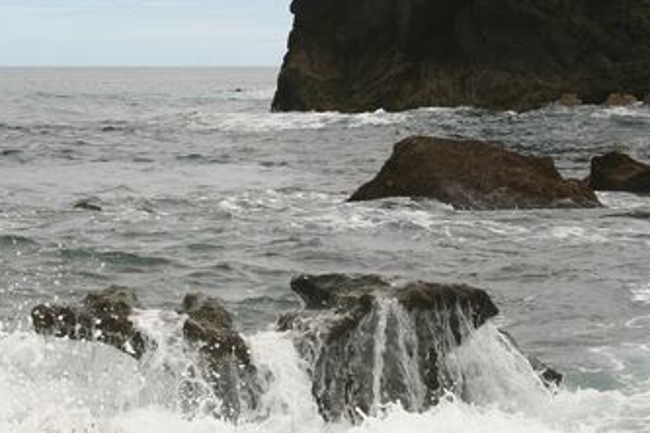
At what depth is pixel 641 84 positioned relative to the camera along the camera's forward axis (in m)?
53.7

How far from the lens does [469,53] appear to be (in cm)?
5630

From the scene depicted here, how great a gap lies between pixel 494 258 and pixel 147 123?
3626 centimetres

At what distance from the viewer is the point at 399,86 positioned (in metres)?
58.4

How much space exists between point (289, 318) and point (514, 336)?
7.67ft

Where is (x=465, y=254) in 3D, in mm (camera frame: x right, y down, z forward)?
(1590, 425, 17536)

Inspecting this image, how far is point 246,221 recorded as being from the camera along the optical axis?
66.9 ft

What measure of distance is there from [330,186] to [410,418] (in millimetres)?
16367

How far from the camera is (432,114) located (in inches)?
2116

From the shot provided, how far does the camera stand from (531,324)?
13.7 m

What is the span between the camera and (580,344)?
1283 centimetres

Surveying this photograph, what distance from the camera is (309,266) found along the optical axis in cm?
1638

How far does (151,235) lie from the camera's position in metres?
18.7

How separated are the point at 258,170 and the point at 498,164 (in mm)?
8619

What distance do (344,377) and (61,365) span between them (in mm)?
2029

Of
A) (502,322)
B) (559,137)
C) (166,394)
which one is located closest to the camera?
(166,394)

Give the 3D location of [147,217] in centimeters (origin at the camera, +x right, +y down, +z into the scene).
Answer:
(-242, 2, 2057)

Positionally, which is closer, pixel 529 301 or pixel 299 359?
pixel 299 359

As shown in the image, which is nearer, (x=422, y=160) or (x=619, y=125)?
(x=422, y=160)

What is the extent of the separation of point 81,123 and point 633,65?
19374 mm

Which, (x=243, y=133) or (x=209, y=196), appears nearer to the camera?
(x=209, y=196)

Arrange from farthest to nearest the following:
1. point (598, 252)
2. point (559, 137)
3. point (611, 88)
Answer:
point (611, 88) > point (559, 137) > point (598, 252)

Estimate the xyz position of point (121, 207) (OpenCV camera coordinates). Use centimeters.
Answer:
(-294, -12, 2181)
